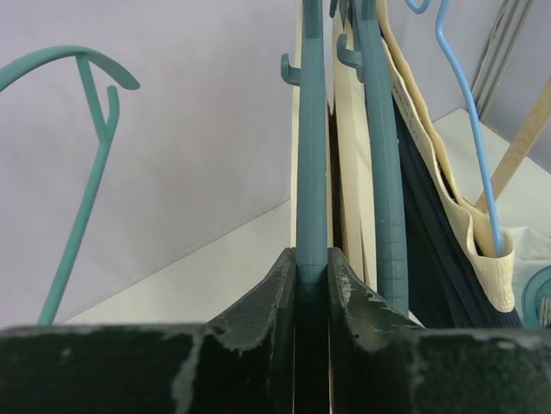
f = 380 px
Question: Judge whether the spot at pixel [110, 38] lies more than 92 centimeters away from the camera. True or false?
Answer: false

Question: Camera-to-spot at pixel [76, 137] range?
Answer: 42.6 centimeters

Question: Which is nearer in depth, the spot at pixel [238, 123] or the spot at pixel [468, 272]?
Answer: the spot at pixel [468, 272]

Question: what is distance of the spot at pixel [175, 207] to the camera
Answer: 57.2 centimeters

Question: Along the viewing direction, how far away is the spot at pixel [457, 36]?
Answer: 63.6 centimeters

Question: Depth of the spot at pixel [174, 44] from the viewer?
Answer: 40.9 centimeters

